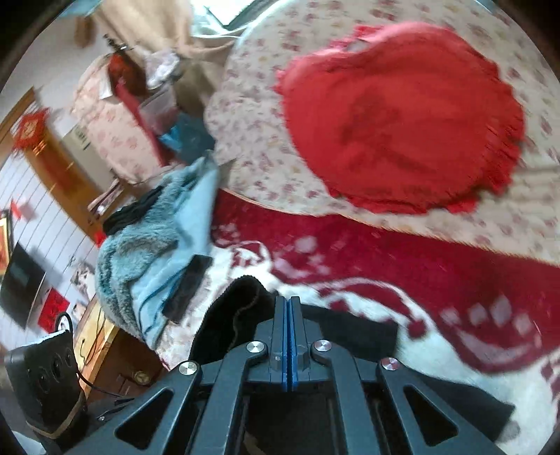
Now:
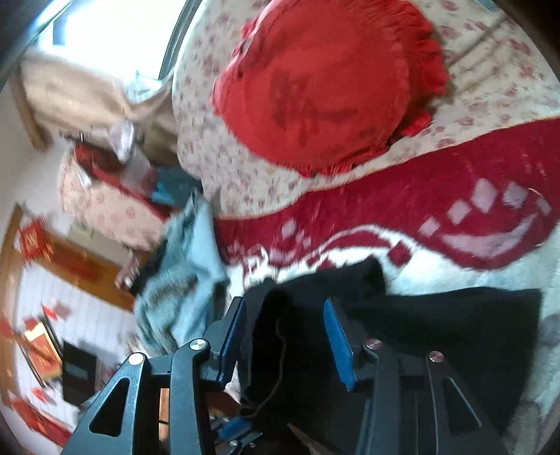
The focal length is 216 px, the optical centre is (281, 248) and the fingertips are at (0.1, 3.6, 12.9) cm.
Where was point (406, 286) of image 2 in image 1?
[413, 359]
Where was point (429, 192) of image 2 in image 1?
[459, 284]
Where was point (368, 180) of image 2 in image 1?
[406, 240]
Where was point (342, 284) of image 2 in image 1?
[362, 335]
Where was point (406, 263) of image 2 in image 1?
[420, 339]
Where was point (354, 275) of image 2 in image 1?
[375, 334]
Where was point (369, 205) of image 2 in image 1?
[402, 267]
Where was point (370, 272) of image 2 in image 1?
[389, 336]
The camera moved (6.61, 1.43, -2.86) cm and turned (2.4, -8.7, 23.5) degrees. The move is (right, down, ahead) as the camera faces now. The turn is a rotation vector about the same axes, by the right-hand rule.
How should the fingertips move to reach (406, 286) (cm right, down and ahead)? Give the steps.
Same point in image 1: (413, 359)
Lens distortion: too large to triangulate
Depth by eye ≈ 14.9 cm
Right of the camera ≈ 9.9 cm
Down from the camera ≈ 3.1 cm
Offset = (right, down, depth) − fingertips = (9.9, 3.1, 14.9) − (0.1, 3.6, 12.9) = (9.8, -0.5, 2.0) cm
Between the fingers? no
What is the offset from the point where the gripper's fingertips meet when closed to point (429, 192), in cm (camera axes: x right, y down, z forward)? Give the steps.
Same point in image 1: (459, 284)
Lens distortion: too large to triangulate
Depth by eye ≈ 15.9 cm
Right of the camera ≈ 13.5 cm
Down from the camera ≈ -5.1 cm
Offset = (right, down, depth) − fingertips = (13.5, -5.1, 15.9) − (0.1, 3.6, 12.9) = (13.4, -8.7, 3.0) cm
Between the fingers? no
